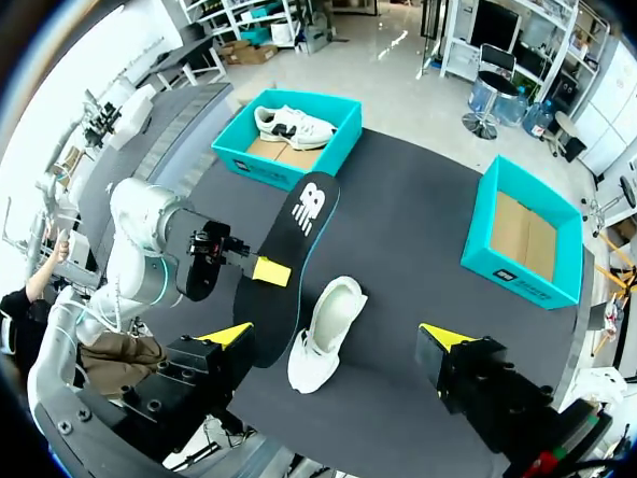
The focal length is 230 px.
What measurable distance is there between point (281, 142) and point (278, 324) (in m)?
0.647

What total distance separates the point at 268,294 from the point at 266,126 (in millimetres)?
609

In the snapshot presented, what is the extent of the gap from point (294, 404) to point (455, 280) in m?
0.518

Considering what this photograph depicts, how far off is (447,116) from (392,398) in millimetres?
2210

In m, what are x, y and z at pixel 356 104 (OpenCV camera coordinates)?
(0.102, -0.387, 0.562)

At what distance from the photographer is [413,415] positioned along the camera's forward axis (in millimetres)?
393

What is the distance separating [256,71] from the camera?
244.1 centimetres

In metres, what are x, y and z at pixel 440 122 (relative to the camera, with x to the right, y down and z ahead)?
(1.074, -1.072, 1.628)

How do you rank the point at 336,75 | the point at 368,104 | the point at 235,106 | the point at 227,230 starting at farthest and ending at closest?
1. the point at 336,75
2. the point at 368,104
3. the point at 235,106
4. the point at 227,230

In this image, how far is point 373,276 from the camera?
0.533 m

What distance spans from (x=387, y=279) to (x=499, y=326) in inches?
13.68

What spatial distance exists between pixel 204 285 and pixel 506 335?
27.22 inches

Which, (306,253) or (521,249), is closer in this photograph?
(306,253)

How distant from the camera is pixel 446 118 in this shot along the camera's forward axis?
163.3 centimetres

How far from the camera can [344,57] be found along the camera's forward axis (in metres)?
2.229

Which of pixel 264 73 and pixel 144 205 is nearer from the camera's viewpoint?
pixel 144 205

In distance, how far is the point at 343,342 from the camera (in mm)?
493

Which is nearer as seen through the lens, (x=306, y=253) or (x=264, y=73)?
(x=306, y=253)

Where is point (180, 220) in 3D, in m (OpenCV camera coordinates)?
(-0.187, -0.026, 0.263)

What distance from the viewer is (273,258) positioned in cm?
26.5

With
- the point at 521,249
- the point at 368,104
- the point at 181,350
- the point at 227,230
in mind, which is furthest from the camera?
the point at 368,104

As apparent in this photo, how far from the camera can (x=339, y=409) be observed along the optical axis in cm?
43.5

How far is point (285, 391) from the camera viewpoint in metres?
0.473
